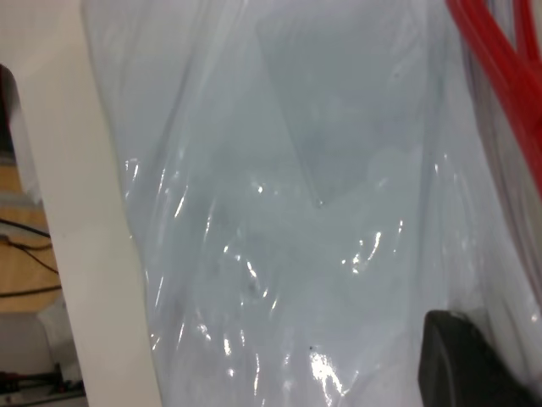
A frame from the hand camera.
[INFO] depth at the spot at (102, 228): 12 inches
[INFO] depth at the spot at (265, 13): 9 inches
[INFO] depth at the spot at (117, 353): 11 inches
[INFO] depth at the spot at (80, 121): 13 inches
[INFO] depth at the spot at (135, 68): 12 inches
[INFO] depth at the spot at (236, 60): 10 inches
